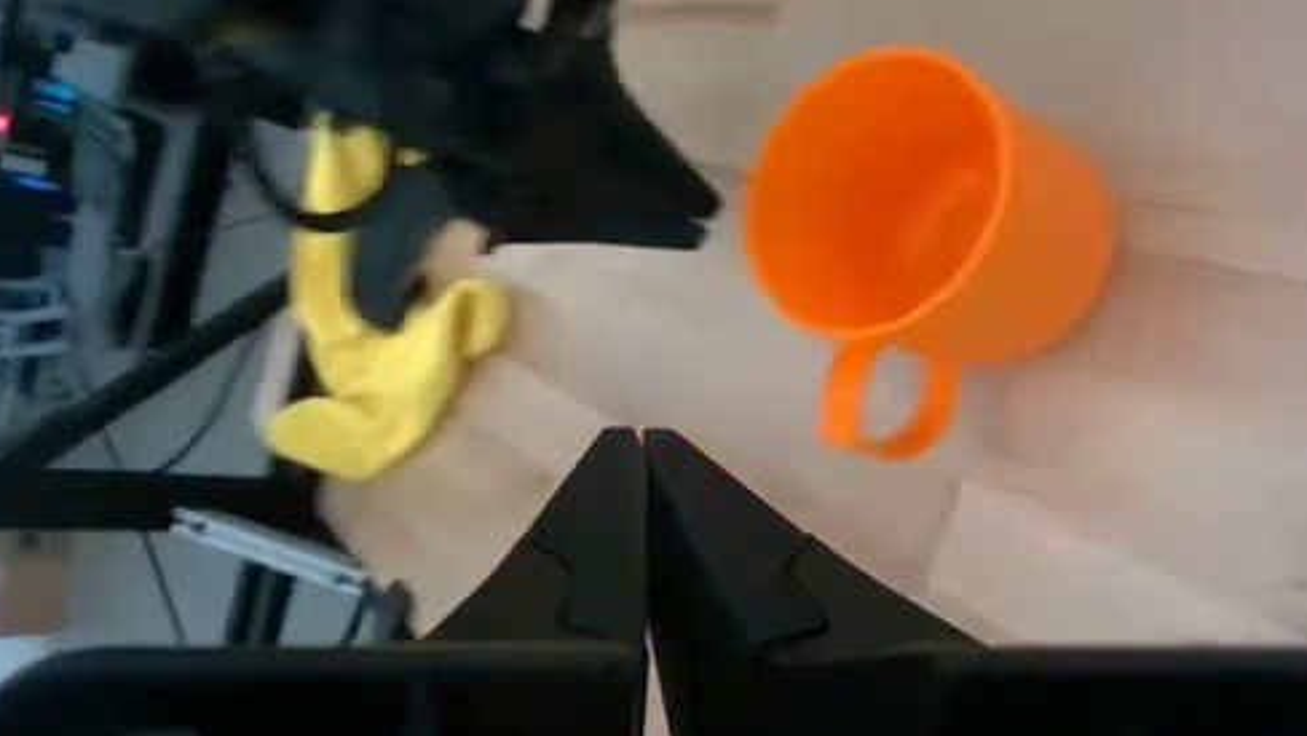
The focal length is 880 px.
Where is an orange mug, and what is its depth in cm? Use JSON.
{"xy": [930, 210], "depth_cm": 32.1}
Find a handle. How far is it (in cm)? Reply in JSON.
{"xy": [946, 384], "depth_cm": 30.7}
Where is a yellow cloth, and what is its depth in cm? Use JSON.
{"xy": [346, 432], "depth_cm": 62.6}
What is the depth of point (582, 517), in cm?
8.0
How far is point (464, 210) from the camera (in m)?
0.307
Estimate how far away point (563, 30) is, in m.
0.321
